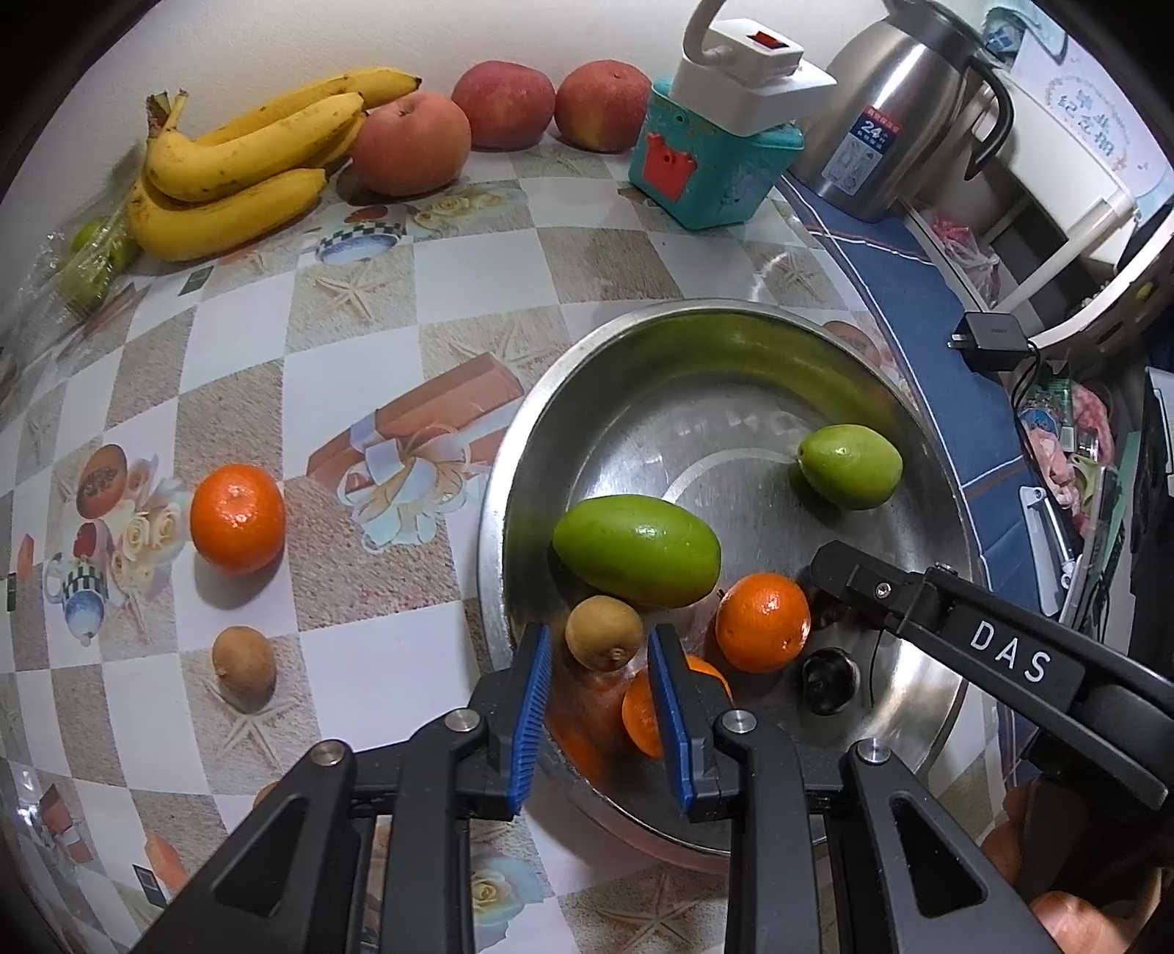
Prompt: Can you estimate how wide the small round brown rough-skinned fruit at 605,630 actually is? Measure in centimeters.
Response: about 2.4 centimeters

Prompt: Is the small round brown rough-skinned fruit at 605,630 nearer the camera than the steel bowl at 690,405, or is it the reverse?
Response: the small round brown rough-skinned fruit

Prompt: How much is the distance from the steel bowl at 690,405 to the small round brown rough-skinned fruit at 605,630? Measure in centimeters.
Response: about 11.1 centimeters

